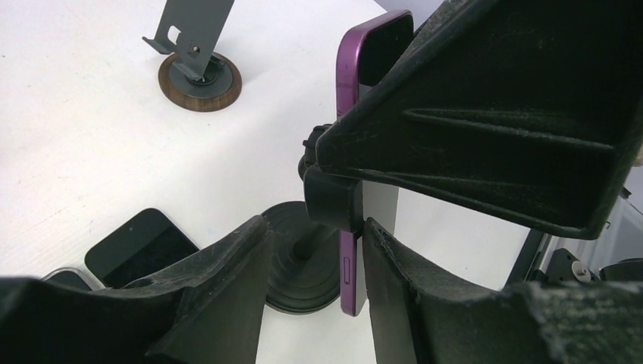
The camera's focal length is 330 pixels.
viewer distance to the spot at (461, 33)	7.7 cm
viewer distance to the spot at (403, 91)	9.1 cm
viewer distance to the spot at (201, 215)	32.4 cm
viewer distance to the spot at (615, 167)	6.9 cm
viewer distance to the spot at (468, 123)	8.5 cm
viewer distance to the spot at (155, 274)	8.3 cm
